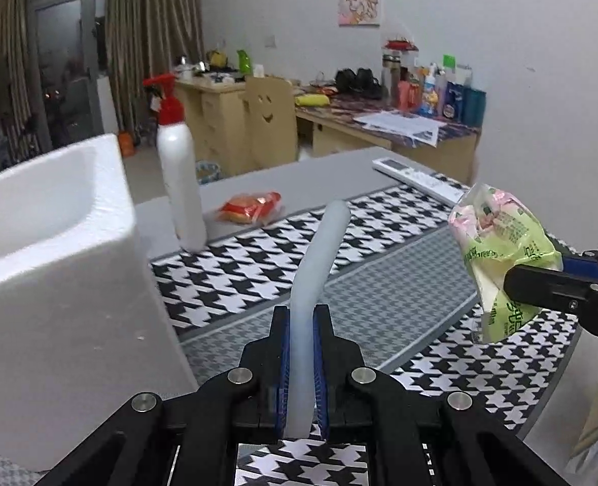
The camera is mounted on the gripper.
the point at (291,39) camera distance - 1.759 metres.
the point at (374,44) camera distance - 1.275 metres.
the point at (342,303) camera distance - 0.295 metres.
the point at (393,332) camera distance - 0.264 metres.
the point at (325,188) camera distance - 0.492 metres.
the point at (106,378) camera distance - 0.122 metres.
